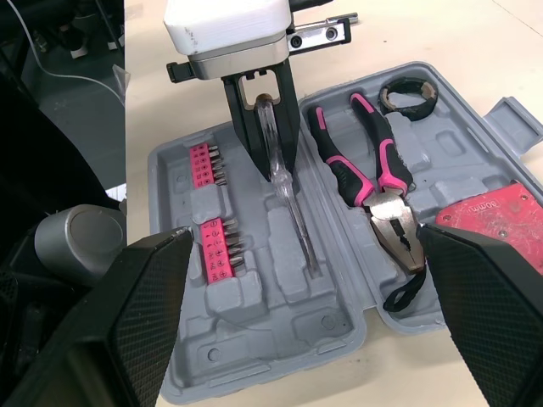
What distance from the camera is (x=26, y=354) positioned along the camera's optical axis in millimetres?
272

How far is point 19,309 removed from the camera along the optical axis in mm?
279

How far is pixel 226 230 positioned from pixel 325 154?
0.091 metres

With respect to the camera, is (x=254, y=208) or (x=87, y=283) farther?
(x=87, y=283)

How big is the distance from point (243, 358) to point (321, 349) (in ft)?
0.166

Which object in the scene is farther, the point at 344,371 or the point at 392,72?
the point at 392,72

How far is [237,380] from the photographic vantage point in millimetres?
180

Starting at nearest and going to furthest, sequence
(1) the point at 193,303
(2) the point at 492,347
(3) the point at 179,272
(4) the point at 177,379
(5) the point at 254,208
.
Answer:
(2) the point at 492,347
(3) the point at 179,272
(4) the point at 177,379
(1) the point at 193,303
(5) the point at 254,208

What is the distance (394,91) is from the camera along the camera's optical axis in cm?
27.5

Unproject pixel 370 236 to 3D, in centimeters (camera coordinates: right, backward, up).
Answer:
(6.1, -20.7, -1.7)

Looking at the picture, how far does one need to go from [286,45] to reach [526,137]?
16.5 cm

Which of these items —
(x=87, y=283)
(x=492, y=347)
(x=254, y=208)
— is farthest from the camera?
(x=87, y=283)

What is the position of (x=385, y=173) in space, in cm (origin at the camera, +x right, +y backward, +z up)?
(7.6, -22.3, 2.4)

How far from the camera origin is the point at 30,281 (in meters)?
0.303

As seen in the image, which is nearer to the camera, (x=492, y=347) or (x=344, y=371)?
(x=492, y=347)

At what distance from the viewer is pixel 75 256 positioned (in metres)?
0.312

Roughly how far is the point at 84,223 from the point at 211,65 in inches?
9.23

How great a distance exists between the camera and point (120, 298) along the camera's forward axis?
62mm

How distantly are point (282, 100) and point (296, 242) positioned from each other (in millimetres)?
90

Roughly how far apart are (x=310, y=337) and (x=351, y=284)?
4.1cm

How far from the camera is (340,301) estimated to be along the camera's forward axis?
7.84 inches

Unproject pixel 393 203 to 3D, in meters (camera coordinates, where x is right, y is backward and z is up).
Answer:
(0.078, -0.214, 0.003)

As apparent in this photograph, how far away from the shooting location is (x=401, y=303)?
0.614 ft
